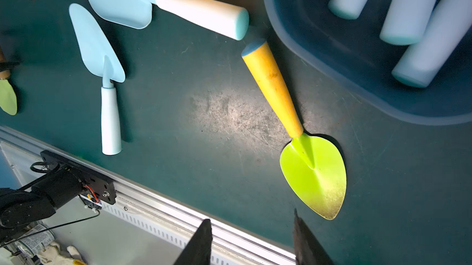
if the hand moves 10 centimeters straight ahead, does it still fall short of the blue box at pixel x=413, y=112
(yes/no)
No.
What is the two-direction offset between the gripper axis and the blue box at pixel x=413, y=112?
101 millimeters right; 43 millimeters up.
